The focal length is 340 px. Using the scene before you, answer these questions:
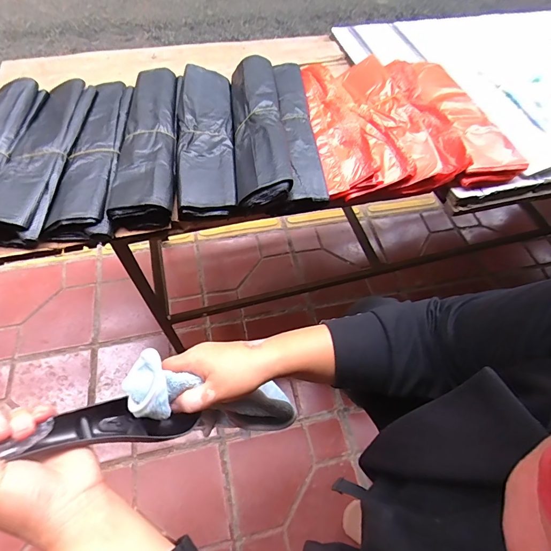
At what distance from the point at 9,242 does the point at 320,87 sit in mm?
559

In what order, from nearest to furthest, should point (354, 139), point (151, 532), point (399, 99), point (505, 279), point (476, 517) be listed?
1. point (476, 517)
2. point (151, 532)
3. point (354, 139)
4. point (399, 99)
5. point (505, 279)

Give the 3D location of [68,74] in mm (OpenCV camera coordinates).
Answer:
(-423, -412, 704)

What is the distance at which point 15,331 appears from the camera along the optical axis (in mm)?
963

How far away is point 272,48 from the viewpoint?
786mm

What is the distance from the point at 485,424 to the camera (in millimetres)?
238

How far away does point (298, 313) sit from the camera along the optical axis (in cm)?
107.3

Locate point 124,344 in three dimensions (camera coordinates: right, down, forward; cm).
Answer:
(-41.9, 19.1, 95.9)

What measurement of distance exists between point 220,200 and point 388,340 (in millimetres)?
293

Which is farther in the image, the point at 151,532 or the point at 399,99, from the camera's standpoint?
the point at 399,99

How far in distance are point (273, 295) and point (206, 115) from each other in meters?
0.42

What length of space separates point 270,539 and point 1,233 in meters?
0.78

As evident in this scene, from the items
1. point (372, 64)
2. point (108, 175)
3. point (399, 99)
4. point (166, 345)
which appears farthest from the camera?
point (166, 345)

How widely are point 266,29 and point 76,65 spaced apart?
1.82 metres

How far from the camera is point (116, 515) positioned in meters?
0.29

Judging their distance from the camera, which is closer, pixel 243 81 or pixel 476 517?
pixel 476 517

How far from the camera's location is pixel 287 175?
47.5 centimetres

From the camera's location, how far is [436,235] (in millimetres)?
1329

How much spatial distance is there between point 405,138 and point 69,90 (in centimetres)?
59.4

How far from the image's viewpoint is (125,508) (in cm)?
30.4

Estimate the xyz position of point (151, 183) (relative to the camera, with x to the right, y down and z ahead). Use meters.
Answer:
(-0.175, -0.129, 0.484)

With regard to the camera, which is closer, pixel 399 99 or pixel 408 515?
pixel 408 515

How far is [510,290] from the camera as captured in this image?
35.9 centimetres
